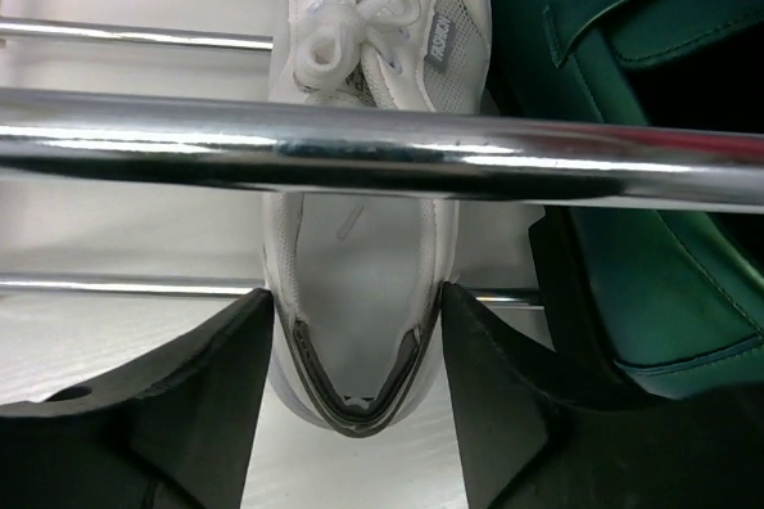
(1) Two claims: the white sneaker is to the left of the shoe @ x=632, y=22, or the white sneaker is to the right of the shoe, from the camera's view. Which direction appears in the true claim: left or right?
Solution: Left.
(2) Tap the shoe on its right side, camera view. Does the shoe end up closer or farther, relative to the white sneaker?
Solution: Closer.
